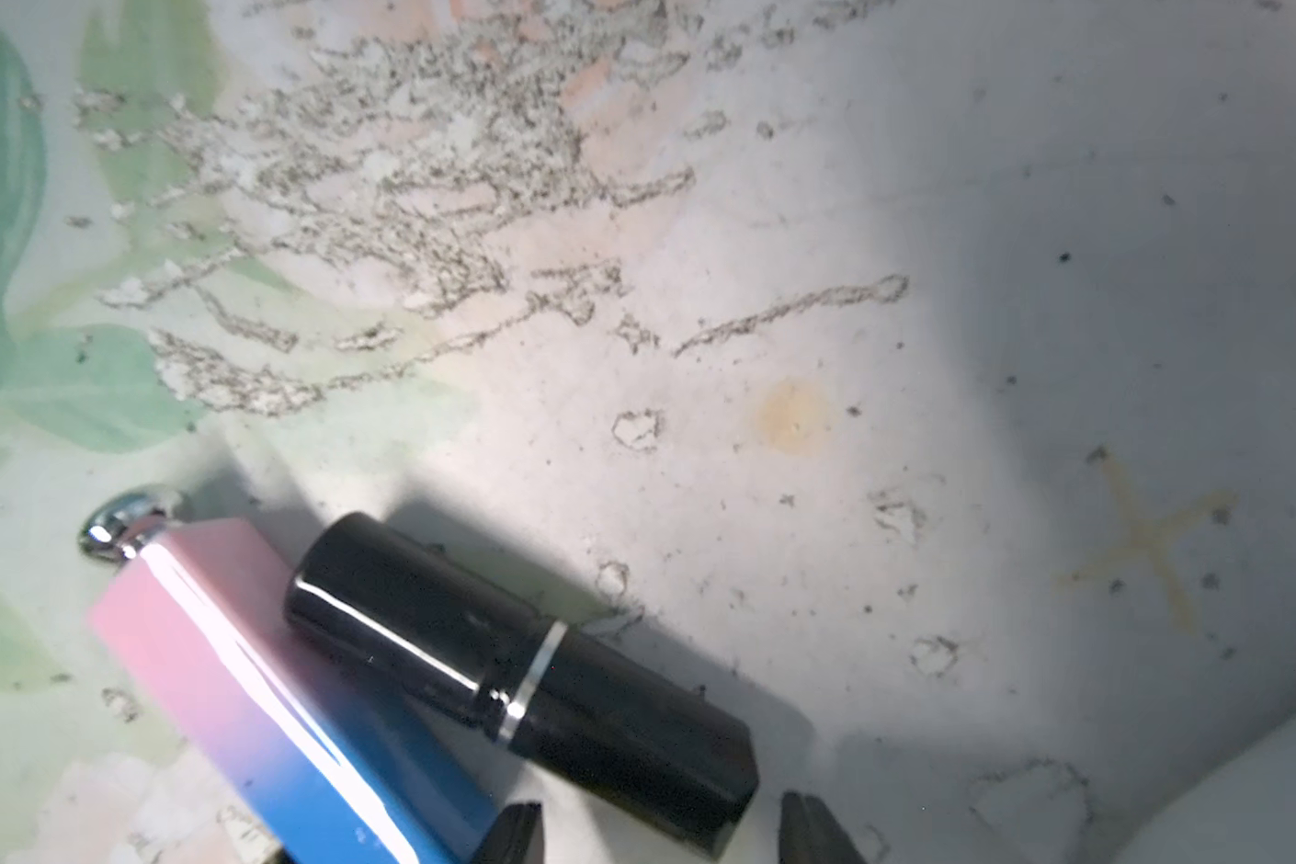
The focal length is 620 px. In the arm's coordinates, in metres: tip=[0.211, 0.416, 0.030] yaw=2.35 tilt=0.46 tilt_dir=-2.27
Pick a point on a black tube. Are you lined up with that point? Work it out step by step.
Black tube: at (390, 607)
Going straight down, the gripper lands at: (648, 822)
Error right in the image ~ -0.040 m
Error up in the image ~ 0.031 m
Image right, in the arm's axes = (cos(yaw), sin(yaw)) = (cos(2.35), sin(2.35)) = (-0.703, 0.711)
Image up, in the arm's axes = (-sin(yaw), cos(yaw)) = (-0.711, -0.703)
Move = error right * image right + error up * image up = -0.040 * (-0.703, 0.711) + 0.031 * (-0.711, -0.703) = (0.006, -0.050) m
Goal = tip + move = (0.211, 0.416) + (0.006, -0.050) = (0.217, 0.366) m
Length of the move = sqrt(0.006**2 + (-0.050)**2) = 0.050 m
Lined up (within 0.02 m)? 0.050 >= 0.02, so no
